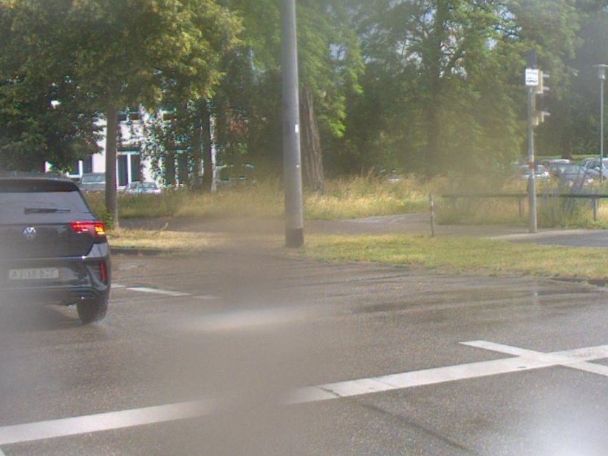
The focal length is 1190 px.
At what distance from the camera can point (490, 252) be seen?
20.8m

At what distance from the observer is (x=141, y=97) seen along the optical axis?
26.7 metres

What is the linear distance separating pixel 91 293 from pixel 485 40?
38.0m

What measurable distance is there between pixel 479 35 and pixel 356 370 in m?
34.1

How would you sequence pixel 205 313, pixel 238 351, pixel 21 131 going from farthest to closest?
pixel 21 131
pixel 205 313
pixel 238 351

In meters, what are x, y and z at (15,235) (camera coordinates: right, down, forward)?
(-2.68, 0.05, 11.70)

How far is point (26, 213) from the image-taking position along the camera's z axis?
11.9 meters

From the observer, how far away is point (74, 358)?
11802 millimetres

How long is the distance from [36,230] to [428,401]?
17.4 ft

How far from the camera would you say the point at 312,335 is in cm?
1131

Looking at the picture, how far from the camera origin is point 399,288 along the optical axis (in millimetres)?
15578

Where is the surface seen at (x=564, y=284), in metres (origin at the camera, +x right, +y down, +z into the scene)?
(3.54, 0.75, 16.10)

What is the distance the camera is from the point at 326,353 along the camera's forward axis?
10.0 m

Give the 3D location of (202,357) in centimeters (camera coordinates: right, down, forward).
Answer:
(-85, 104, 1043)

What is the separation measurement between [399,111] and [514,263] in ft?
85.5

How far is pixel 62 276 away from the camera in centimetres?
1193

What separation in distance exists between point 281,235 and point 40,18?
264 inches

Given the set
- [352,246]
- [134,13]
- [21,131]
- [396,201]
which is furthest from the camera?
[21,131]

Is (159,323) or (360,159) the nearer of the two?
(159,323)

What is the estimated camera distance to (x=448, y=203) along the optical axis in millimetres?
31174

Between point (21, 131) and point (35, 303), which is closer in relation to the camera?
point (35, 303)

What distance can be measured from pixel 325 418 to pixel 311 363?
88.1 inches

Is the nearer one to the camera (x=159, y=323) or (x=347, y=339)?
(x=347, y=339)
